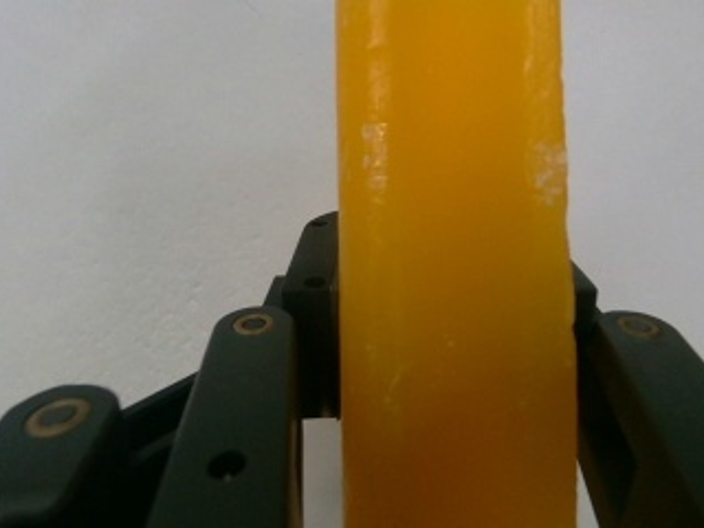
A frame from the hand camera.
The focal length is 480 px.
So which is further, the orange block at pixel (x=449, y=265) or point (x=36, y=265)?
point (x=36, y=265)

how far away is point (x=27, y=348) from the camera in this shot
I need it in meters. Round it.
0.15 meters

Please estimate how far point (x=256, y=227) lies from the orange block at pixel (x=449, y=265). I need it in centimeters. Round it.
9 centimeters

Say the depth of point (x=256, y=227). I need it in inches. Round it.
6 inches

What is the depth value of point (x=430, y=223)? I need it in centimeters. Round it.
7 centimeters

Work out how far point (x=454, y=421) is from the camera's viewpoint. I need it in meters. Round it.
0.07 meters

